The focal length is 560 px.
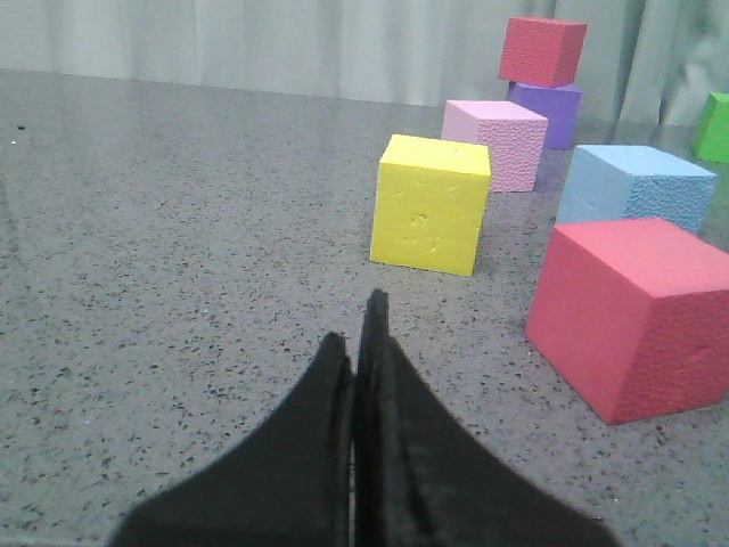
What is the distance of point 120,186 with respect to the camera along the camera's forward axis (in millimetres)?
404

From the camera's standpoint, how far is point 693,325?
0.209 meters

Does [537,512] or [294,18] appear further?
[294,18]

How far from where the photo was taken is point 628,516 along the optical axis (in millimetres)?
183

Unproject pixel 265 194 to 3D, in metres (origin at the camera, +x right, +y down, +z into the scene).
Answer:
(-0.073, -0.040, 0.412)

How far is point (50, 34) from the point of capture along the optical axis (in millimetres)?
713

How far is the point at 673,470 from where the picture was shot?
20.2 cm

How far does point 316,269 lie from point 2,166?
10.79 inches

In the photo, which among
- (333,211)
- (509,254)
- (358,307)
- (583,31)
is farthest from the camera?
(583,31)

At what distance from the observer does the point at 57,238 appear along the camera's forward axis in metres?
0.326

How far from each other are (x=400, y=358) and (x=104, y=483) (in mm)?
125

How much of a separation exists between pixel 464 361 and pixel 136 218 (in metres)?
0.231

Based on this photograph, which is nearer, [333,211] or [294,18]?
[333,211]

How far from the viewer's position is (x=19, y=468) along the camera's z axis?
0.181 metres

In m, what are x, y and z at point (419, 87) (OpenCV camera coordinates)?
(0.071, -0.211, 0.732)

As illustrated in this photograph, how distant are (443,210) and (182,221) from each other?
0.552 feet

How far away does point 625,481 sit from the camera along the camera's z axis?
0.196 meters

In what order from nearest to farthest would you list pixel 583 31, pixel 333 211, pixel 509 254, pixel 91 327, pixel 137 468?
pixel 137 468 → pixel 91 327 → pixel 509 254 → pixel 333 211 → pixel 583 31

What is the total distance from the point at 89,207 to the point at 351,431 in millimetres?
317

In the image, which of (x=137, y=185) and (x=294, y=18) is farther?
(x=294, y=18)

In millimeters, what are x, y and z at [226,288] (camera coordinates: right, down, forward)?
(-72, 21, 290)

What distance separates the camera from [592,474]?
198 millimetres

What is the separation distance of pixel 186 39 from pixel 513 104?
44.4 centimetres
